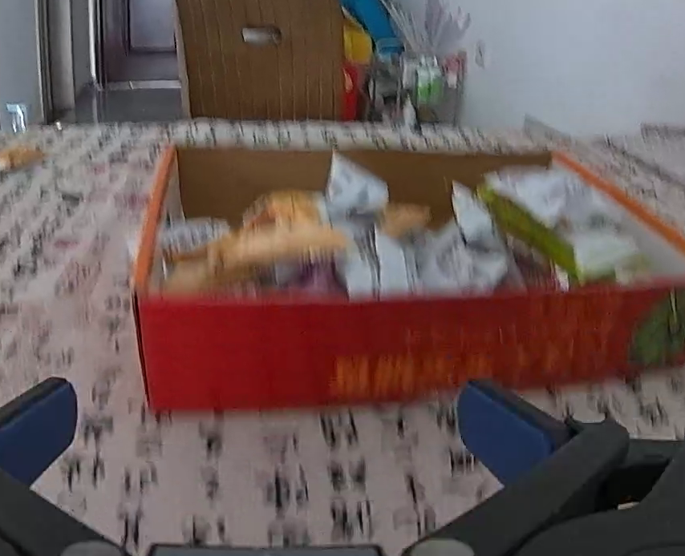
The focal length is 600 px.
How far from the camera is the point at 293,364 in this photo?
26.8 centimetres

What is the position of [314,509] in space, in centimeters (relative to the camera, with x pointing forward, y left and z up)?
(23.7, 1.0, -9.7)

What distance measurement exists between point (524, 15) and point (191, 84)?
3.596ft

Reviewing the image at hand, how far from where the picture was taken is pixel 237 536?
0.718 feet

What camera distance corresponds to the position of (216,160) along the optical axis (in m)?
0.44

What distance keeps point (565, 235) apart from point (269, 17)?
1079mm

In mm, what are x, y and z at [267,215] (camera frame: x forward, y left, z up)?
(307, 39, 32)

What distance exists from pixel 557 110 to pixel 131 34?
150.26 inches

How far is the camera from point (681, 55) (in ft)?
3.42

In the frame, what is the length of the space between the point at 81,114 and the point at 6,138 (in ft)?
10.76

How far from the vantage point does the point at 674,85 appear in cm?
108.2

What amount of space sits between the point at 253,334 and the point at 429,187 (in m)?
0.27

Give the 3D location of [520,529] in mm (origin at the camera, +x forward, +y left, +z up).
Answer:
(69, -23, -32)

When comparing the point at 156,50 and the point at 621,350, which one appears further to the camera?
the point at 156,50

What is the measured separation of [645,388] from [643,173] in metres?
0.50

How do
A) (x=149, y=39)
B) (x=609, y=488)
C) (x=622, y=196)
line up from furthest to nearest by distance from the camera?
1. (x=149, y=39)
2. (x=622, y=196)
3. (x=609, y=488)

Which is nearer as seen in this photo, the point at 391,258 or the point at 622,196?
the point at 391,258

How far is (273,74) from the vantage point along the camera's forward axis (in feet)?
4.11

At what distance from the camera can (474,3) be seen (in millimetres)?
2004

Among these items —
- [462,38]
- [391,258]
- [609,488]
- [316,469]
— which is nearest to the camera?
[609,488]

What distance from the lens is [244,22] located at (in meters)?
1.20

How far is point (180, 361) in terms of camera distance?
0.845 ft

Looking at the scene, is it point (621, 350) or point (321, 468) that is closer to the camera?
point (321, 468)
